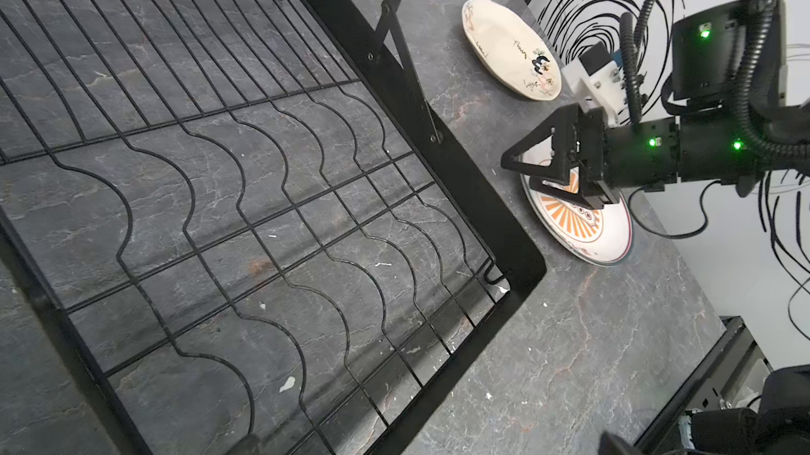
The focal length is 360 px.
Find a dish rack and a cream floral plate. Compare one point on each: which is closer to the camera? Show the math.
Dish rack: at (272, 260), depth ~ 26.2 cm
Cream floral plate: at (512, 50), depth ~ 59.6 cm
Depths: 26.2 < 59.6
Closer: dish rack
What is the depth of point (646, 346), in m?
0.452
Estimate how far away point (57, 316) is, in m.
0.197
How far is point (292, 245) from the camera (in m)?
0.276
